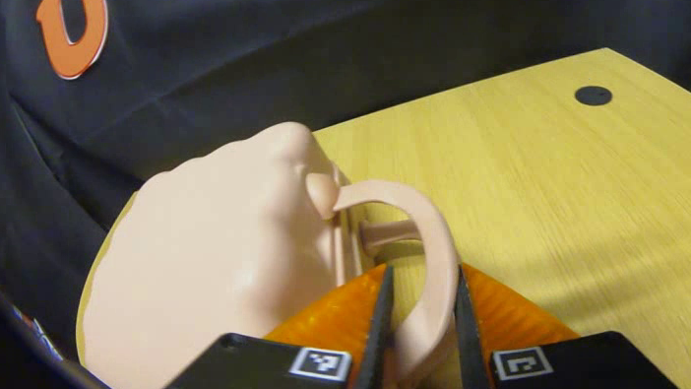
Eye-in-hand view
Which is at less depth: the spot at pixel column 679, row 220 or the spot at pixel column 473, row 132?
Answer: The nearer one is the spot at pixel column 679, row 220.
how far the spot at pixel column 679, row 220 from the spot at pixel column 615, row 310
Answer: Somewhere around 116 mm.
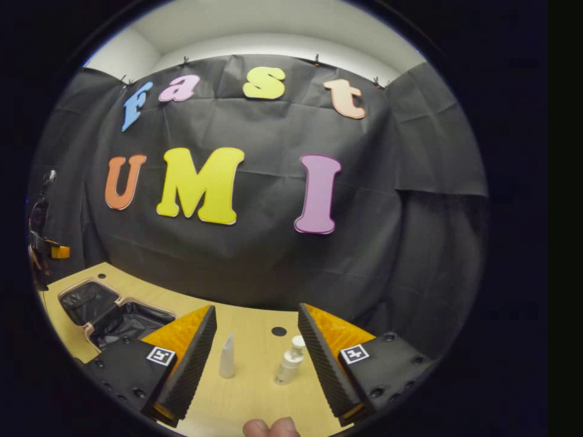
how far the spot at pixel column 302, row 150 from the spot at pixel column 267, row 257
Answer: Somewhere around 480 mm.
